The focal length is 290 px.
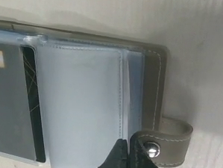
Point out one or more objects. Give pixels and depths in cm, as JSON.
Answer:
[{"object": "dark credit card", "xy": [4, 95], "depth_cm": 19.8}]

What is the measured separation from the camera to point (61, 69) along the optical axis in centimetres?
17.4

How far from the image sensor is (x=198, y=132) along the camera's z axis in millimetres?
160

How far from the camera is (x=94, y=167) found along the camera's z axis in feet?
0.635

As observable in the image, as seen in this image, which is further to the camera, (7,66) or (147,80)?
(7,66)

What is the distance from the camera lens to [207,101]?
0.152 metres

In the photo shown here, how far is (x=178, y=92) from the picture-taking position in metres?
0.158

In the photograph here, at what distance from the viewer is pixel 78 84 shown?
17.3 centimetres

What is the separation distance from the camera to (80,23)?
17.1cm

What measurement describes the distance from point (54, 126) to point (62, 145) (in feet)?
0.048

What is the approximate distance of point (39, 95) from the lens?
0.618 ft

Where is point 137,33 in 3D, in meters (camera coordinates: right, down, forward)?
(0.014, -0.027, 0.157)

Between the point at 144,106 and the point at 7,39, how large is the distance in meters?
0.091

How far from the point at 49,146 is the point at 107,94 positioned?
64mm

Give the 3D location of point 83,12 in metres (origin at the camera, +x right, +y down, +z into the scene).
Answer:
(-0.016, -0.040, 0.168)

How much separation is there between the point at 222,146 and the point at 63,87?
0.323ft

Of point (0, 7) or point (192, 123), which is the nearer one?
point (192, 123)

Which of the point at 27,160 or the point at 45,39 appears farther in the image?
the point at 27,160
